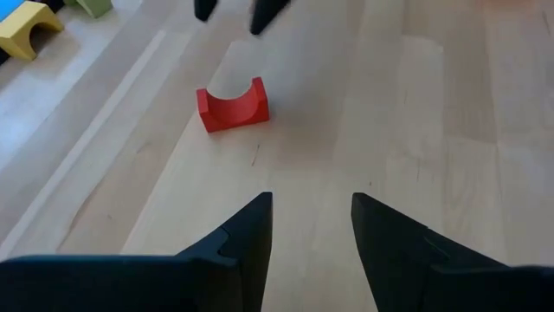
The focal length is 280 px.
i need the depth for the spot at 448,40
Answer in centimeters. It's about 31.5 centimeters away.
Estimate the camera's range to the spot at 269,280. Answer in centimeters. It's 20.0 centimeters away.
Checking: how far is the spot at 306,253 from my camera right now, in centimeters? Close to 20.9 centimeters.
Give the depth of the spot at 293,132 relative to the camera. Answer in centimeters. 26.0 centimeters.
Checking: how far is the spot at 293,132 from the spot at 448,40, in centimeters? About 21.8 centimeters apart.
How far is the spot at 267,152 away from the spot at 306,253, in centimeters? About 9.2 centimeters.
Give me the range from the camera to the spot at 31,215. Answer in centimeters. Around 22.7 centimeters.
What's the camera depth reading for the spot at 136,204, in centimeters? Estimated at 23.0 centimeters.
